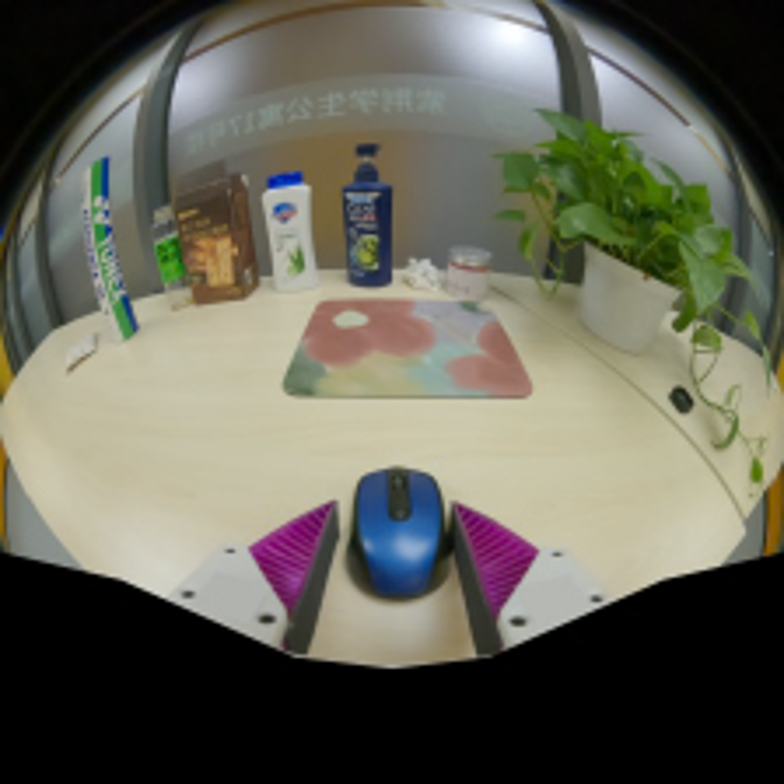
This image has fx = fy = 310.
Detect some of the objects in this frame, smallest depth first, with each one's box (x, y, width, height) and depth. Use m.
- small white object: [497, 550, 112, 98], 0.069 m
- small white object: [168, 546, 119, 102], 0.070 m
- small white object: [581, 245, 98, 109], 0.320 m
- floral mouse pad: [284, 301, 248, 98], 0.346 m
- white bottle: [262, 172, 56, 118], 0.370 m
- brown box: [175, 175, 84, 129], 0.375 m
- dark blue pump bottle: [343, 144, 49, 143], 0.380 m
- small white object: [332, 312, 39, 17], 0.393 m
- glass jar: [444, 245, 50, 56], 0.420 m
- green clear bottle: [150, 206, 42, 106], 0.421 m
- small white object: [402, 259, 39, 31], 0.468 m

